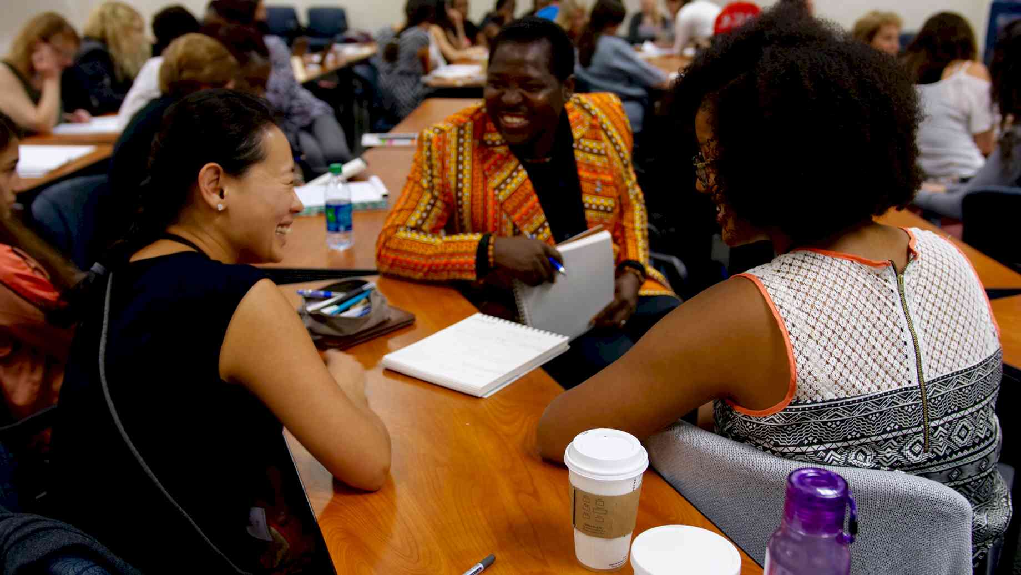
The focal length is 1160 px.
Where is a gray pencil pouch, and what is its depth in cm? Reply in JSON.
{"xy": [344, 323], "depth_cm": 197.4}
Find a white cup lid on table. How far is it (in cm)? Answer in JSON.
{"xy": [606, 454], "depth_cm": 135.6}
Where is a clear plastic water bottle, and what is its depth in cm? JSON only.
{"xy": [338, 211], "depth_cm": 240.7}
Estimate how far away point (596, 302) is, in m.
2.313
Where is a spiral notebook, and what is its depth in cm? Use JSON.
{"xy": [477, 354], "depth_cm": 190.9}
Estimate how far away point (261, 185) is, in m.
1.702
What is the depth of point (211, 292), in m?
1.545
